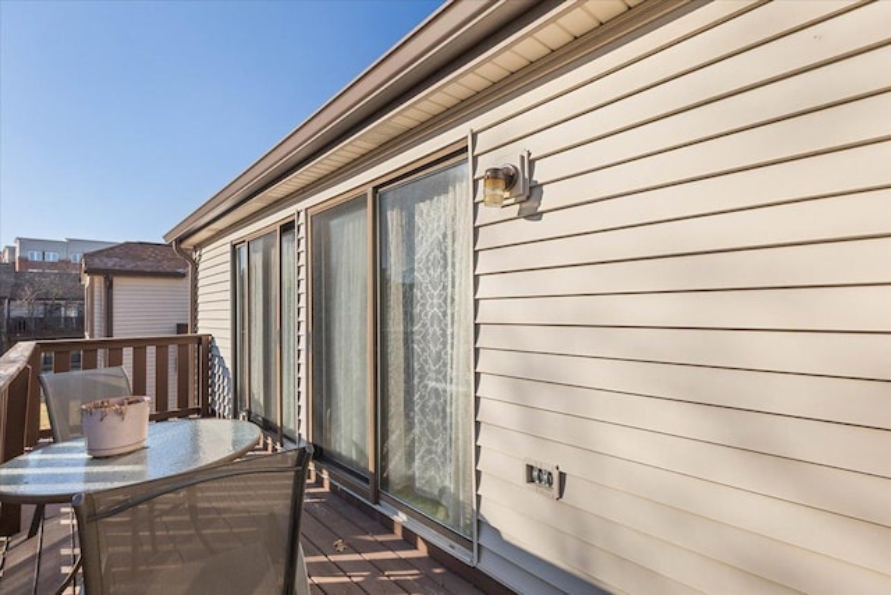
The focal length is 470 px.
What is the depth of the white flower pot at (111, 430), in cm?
189.5
